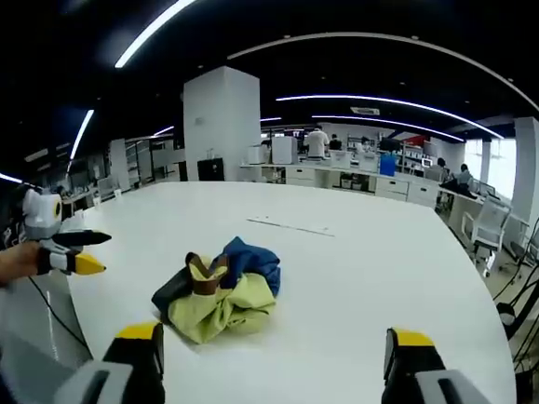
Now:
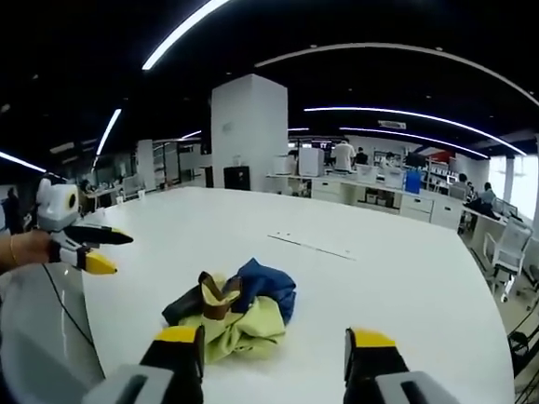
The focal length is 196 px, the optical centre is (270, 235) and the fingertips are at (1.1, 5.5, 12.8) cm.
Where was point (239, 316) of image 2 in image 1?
[229, 291]
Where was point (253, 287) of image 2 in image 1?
[239, 262]
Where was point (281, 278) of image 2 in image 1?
[265, 254]
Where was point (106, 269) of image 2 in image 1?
[95, 268]
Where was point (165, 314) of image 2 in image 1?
[154, 300]
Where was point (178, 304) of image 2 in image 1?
[166, 288]
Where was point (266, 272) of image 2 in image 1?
[251, 249]
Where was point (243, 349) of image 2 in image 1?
[236, 322]
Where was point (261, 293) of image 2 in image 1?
[247, 270]
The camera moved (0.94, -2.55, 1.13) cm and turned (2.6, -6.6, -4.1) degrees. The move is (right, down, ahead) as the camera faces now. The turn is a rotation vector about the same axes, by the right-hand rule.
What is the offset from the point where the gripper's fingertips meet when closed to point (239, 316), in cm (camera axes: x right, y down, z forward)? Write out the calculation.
Same point in image 1: (229, 291)
Lens distortion: too large to triangulate
Depth by eye ≈ 25.9 cm
Right of the camera ≈ -4.4 cm
Down from the camera ≈ 11.5 cm
From the fingertips = (right, down, depth) - fingertips = (-4.4, 11.5, 25.9) - (1.1, 5.5, 12.8) = (-5.5, 6.0, 13.1) cm
Would the fingertips close on that exact spot? no
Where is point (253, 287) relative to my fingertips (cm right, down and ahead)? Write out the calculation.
Same point in image 1: (239, 262)
Lens distortion: small
With the camera's turn undone = (239, 262) rotated by (-2.6, 6.6, 4.1) degrees = (260, 269)
Shift in y = 269 - 287 = -18 px
Pixels from centre = 269 - 235 = 34 px
Depth = (focal length × move down - pixels from centre × move ahead) / shift = (196 × (-2.55) - 34 × 1.13) / (-18) = (-499.8 - 38.42) / (-18) = -538.22 / (-18) = 29.9 cm
Right of the camera = (x - centre x) × depth / focal length = (253 - 270) × 29.9 / 196 = -2.6 cm
Down from the camera = (y - centre y) × depth / focal length = (287 - 235) × 29.9 / 196 = 7.9 cm
From the fingertips = (right, down, depth) - fingertips = (-2.6, 7.9, 29.9) - (1.1, 5.5, 12.8) = (-3.7, 2.4, 17.1) cm
Would the fingertips close on that exact spot? no
